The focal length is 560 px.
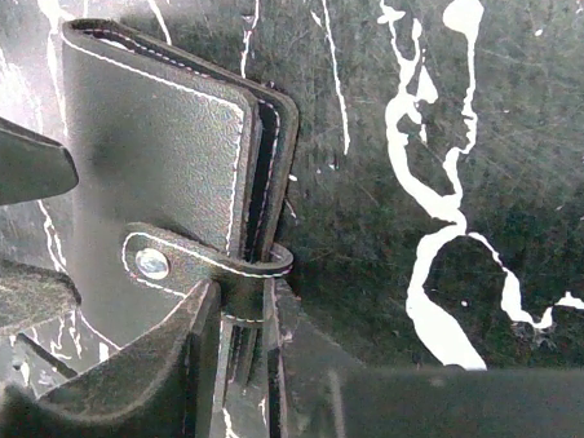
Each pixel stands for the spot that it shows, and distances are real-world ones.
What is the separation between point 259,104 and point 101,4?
71mm

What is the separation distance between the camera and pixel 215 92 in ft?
0.42

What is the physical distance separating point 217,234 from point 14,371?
0.25 metres

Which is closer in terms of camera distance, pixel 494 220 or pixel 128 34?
pixel 494 220

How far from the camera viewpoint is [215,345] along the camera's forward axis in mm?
146

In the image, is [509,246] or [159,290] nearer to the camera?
[509,246]

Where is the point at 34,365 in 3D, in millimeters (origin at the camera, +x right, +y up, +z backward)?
(-143, -81, -302)

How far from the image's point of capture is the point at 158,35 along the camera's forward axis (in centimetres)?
15.6

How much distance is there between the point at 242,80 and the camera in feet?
0.46

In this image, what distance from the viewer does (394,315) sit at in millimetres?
138

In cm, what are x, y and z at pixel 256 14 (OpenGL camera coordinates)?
(-0.9, 4.9, -13.3)

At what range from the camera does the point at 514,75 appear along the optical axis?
0.337 ft

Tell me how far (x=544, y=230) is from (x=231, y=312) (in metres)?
0.08

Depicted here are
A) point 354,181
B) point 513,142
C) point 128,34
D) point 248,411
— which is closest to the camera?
point 513,142

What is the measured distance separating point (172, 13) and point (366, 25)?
0.06m

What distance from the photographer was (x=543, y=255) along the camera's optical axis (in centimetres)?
11.1

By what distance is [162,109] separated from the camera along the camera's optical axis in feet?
0.45

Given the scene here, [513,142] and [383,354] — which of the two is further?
[383,354]

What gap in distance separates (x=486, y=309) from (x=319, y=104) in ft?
0.19

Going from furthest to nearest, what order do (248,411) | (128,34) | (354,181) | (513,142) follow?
(248,411) → (128,34) → (354,181) → (513,142)

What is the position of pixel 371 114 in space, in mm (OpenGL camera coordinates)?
(17, 23, -123)

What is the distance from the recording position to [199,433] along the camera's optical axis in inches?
4.68
